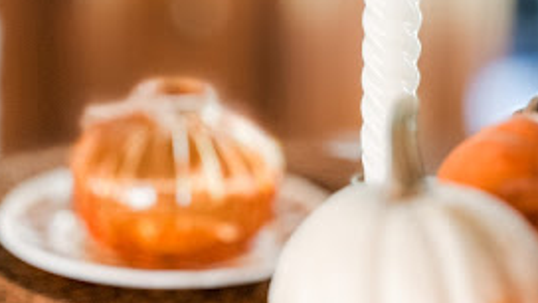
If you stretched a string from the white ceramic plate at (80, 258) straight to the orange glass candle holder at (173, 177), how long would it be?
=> Around 62mm.
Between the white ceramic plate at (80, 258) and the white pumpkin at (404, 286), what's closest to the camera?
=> The white pumpkin is the nearer one.
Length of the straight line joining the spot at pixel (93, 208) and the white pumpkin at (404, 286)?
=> Estimated: 364mm.
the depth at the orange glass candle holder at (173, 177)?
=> I'd say 1066mm.
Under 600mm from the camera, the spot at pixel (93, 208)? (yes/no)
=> No.
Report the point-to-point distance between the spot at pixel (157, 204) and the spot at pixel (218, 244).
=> Approximately 41mm.
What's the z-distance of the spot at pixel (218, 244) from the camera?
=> Looks like 1081mm.
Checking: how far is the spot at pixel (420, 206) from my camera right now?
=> I'd estimate 752mm.
